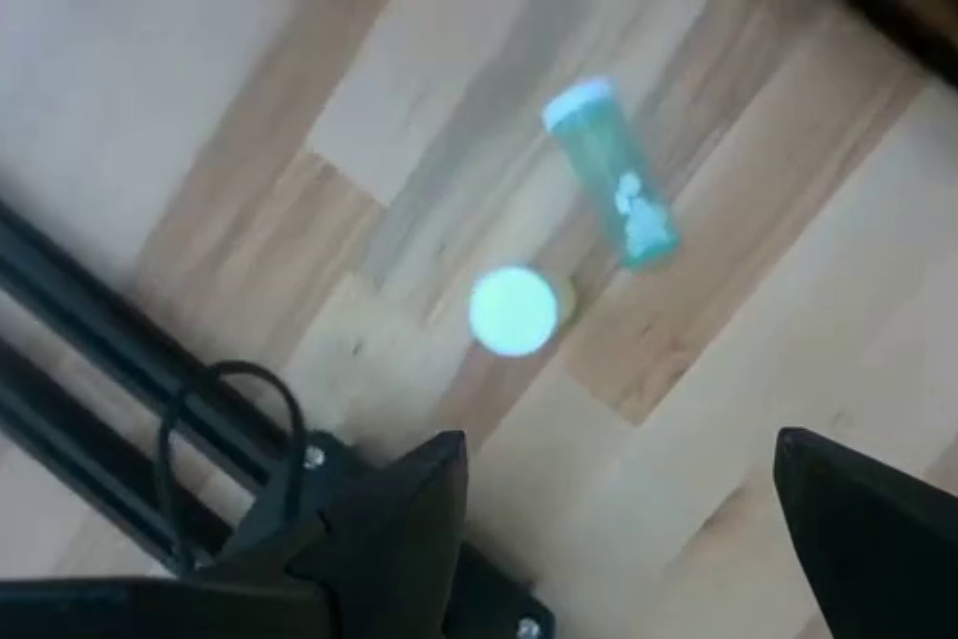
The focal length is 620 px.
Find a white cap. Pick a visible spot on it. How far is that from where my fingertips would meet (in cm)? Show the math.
Where the fingertips would meet: pixel (621, 458), depth ≈ 11.0 cm
White cap: pixel (513, 303), depth ≈ 17.9 cm
Forward = object depth − fingertip depth = 17.9 − 11.0 = 6.9 cm
Right of the fingertips ≈ -2.5 cm
Down from the fingertips ≈ -3.3 cm
Total distance = √(forward² + right² + down²) = √(6.9² + (-2.5)² + (-3.3)²) = 8.0 cm
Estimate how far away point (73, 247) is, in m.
0.270
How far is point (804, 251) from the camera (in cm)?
22.3
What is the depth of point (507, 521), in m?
0.257
